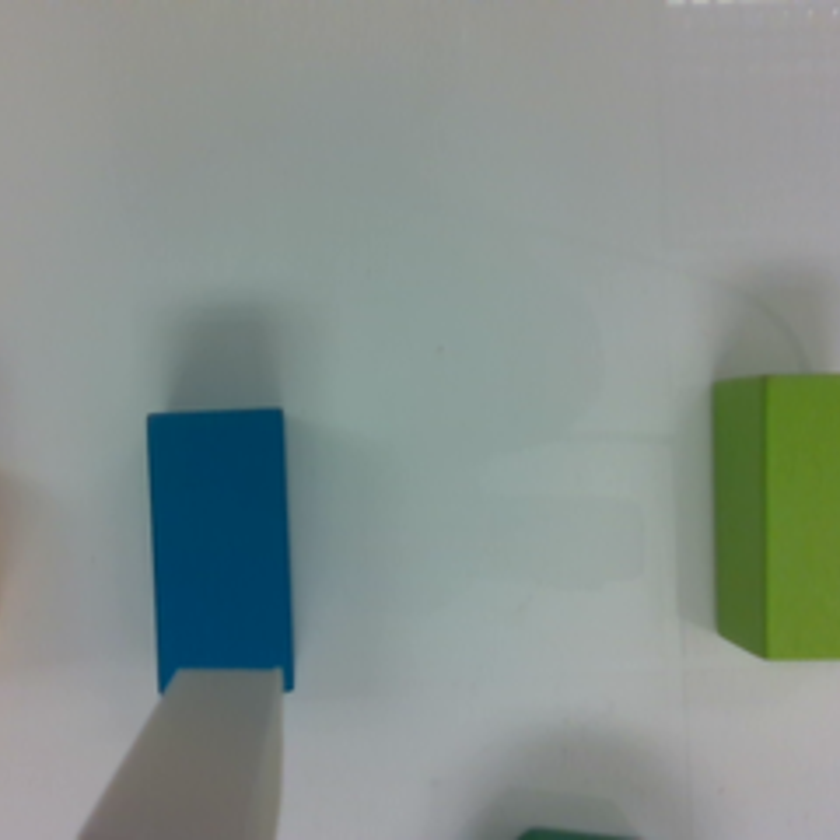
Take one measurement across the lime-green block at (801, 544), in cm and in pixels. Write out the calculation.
Physical size ≈ 6.0 cm
Endpoints: (801, 376), (801, 659)
Size in pixels = 659 - 376 = 283 px
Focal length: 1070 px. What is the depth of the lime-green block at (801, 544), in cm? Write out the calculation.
Distance from the camera = focal length · physical size / size in pixels = 1070 · 6.0 / 283 = 22.7 cm
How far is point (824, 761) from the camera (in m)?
0.252
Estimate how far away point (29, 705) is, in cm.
25.3
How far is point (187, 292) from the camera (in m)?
0.253
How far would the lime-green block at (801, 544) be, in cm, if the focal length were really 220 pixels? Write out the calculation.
Distance from the camera = focal length · physical size / size in pixels = 220 · 6.0 / 283 = 4.7 cm
